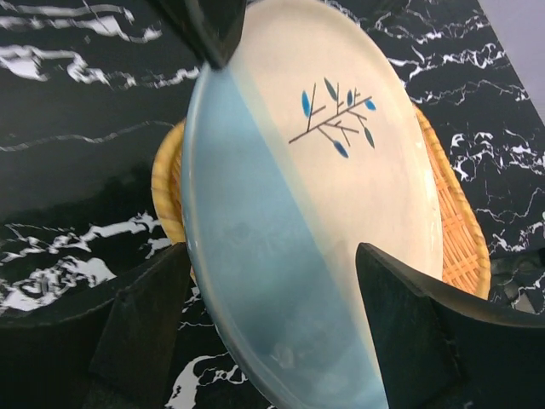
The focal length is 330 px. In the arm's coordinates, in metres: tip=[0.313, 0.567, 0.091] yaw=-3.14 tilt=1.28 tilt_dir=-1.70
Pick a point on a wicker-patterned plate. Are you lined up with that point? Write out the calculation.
Wicker-patterned plate: pixel (466, 262)
Spot straight below the gripper: (271, 251)
Gap right in the picture ≈ 0.176 m
Gap up in the picture ≈ 0.018 m (measured in the arm's xy plane; from this camera angle, the point appears below the landing spot)
Picture right, in the arm's axes = (cos(yaw), sin(yaw)) = (cos(-3.14), sin(-3.14)) = (-1.000, -0.002)
Picture up, in the arm's axes = (-sin(yaw), cos(yaw)) = (0.002, -1.000)
Move = gap right × picture right + gap up × picture up = 0.176 × (-1.000, -0.002) + 0.018 × (0.002, -1.000) = (-0.176, -0.018) m
New position = tip + move = (0.313, 0.567) + (-0.176, -0.018) = (0.137, 0.549) m
Length of the move = √((-0.176)² + (-0.018)²) = 0.177 m
Lined up (within 0.02 m)? 0.177 ≥ 0.02, so no
